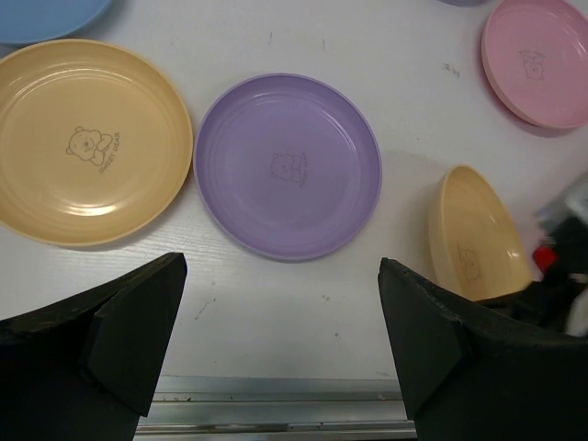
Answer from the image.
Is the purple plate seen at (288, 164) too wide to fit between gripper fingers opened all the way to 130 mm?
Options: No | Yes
Yes
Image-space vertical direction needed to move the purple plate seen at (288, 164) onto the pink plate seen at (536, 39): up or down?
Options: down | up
up
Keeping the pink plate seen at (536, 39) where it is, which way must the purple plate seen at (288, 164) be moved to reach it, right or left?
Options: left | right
right
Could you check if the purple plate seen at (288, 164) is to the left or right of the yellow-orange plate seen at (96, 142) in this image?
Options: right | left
right
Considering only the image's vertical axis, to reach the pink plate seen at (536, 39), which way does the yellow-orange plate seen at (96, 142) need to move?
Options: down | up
up
